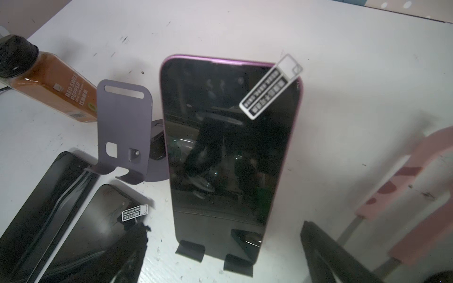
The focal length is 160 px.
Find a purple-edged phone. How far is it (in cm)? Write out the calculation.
Pixel: (227, 150)
Opposite edges: (166, 143), (279, 174)
Size in the image = √((279 − 166)² + (174 − 143)²) = 117 px
True size ≈ 6.9 cm
Depth = focal length × true size ÷ size in the image = 160 × 6.9 ÷ 117 = 9.4 cm
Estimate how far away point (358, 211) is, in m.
0.151
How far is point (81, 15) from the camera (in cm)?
35.5
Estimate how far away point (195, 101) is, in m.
0.083
